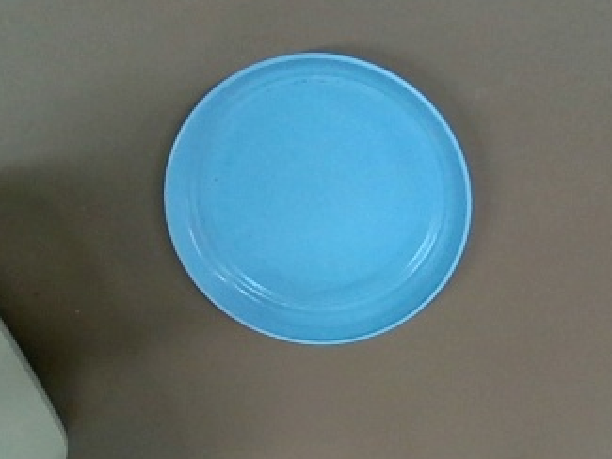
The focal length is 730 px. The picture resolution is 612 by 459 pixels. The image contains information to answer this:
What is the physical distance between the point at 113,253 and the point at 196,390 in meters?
0.122

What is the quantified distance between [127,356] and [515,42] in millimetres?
352

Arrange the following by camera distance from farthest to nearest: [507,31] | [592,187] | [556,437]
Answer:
1. [556,437]
2. [592,187]
3. [507,31]

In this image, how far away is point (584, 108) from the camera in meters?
0.471

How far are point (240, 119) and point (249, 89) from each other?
21 mm

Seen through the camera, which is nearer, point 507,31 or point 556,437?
point 507,31

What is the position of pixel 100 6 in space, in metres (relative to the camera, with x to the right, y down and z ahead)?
(-0.121, -0.133, 0.469)

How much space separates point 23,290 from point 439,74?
32.6 centimetres

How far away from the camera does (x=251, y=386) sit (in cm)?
55.8

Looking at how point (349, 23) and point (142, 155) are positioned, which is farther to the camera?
point (142, 155)

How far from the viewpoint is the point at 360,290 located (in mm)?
516

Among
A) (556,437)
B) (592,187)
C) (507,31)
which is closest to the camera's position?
(507,31)

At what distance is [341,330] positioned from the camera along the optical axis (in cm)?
52.0

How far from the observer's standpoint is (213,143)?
0.481 m

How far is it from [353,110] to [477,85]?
8.2 cm

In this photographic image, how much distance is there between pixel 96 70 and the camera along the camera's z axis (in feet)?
1.583

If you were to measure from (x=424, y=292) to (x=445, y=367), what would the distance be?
7.7cm

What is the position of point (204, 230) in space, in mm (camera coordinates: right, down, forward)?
(-67, 2, 502)

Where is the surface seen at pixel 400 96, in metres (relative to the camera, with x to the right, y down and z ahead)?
(0.060, -0.082, 0.461)

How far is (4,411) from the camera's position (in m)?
0.495

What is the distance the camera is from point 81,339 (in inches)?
21.66

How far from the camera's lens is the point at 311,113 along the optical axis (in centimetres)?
47.4

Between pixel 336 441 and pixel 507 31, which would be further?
pixel 336 441
